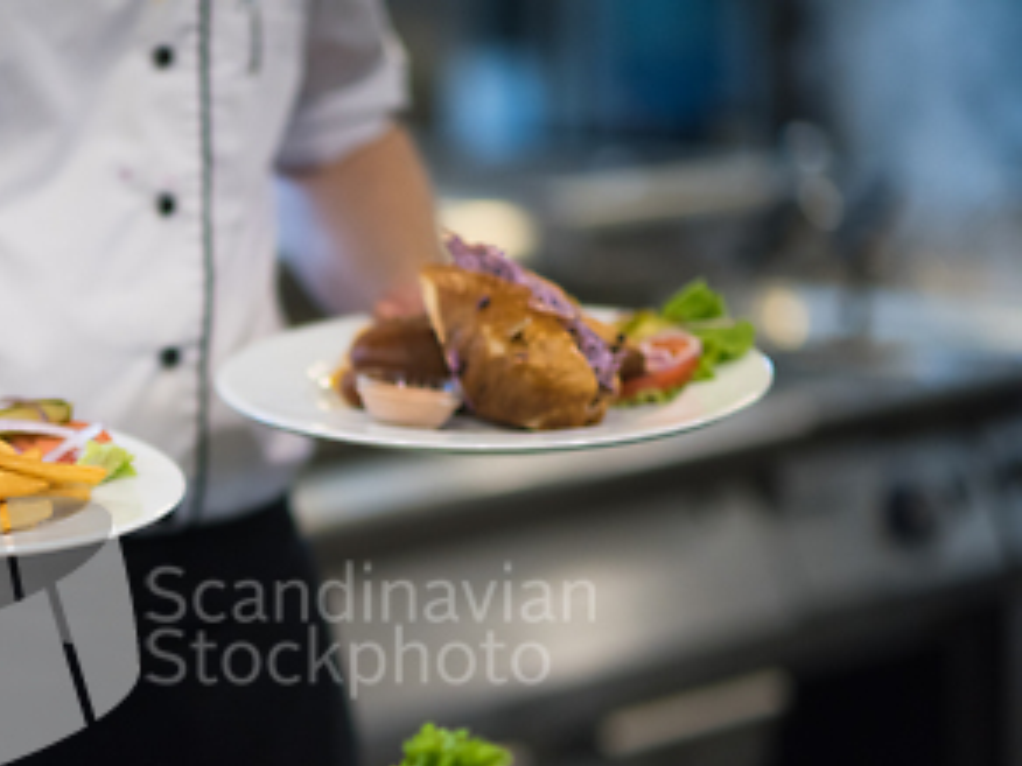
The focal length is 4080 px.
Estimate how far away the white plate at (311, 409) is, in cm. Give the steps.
Opposite edges: (216, 367), (738, 412)
Actual size: about 27.4 cm
Size in the image = sqrt((738 - 216)^2 + (412 - 367)^2) = 524 px
Depth = focal length * actual size / size in the image = 4080 * 27.4 / 524 = 213.3 cm
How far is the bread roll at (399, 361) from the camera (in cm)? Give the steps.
Opposite edges: (336, 379), (444, 357)
Actual size: about 5.8 cm
Size in the image = sqrt((444 - 336)^2 + (379 - 357)^2) = 110 px
Depth = focal length * actual size / size in the image = 4080 * 5.8 / 110 = 215.1 cm
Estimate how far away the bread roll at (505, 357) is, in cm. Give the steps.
Opposite edges: (420, 275), (601, 420)
Actual size: about 12.0 cm
Size in the image = sqrt((601 - 420)^2 + (420 - 275)^2) = 232 px
Depth = focal length * actual size / size in the image = 4080 * 12.0 / 232 = 211.0 cm
